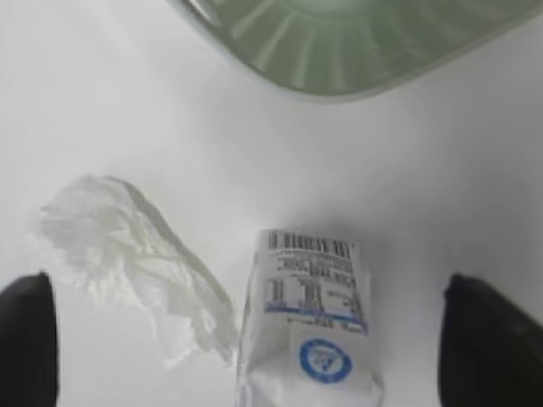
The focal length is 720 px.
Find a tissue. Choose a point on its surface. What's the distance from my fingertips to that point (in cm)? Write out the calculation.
Where the fingertips would meet: pixel (247, 333), depth ≈ 12.0 cm
Tissue: pixel (113, 246), depth ≈ 27.6 cm
Forward = object depth − fingertip depth = 27.6 − 12.0 = 15.6 cm
Right of the fingertips ≈ -4.8 cm
Down from the fingertips ≈ 0.9 cm
Straight-line distance = √(forward² + right² + down²) = √(15.6² + (-4.8)² + 0.9²) = 16.3 cm
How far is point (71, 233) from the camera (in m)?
0.27
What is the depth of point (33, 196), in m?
0.30
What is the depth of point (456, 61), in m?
0.27
